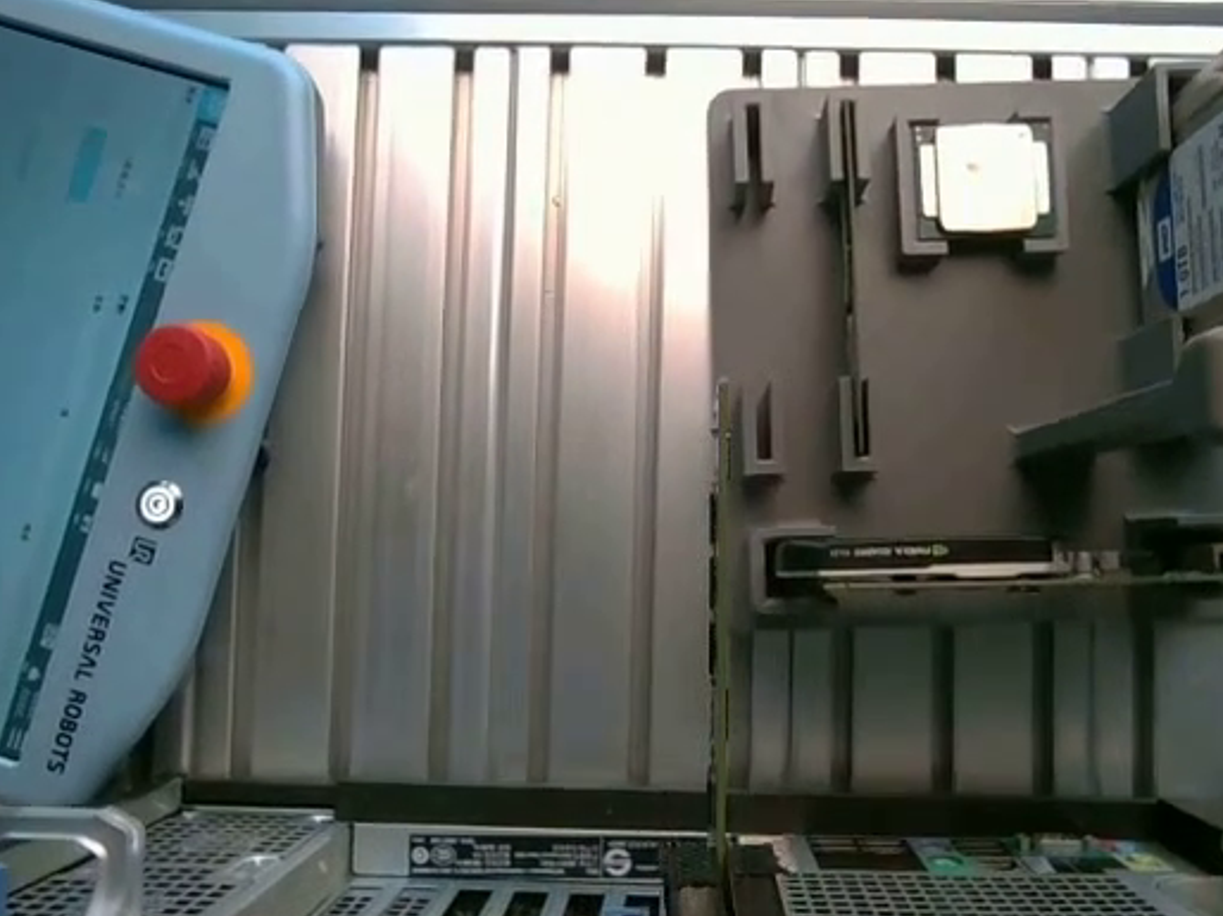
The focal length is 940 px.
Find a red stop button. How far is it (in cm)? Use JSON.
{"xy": [184, 369], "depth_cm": 31.9}
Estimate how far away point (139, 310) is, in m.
0.345
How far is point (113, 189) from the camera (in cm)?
34.7
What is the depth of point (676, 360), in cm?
37.7
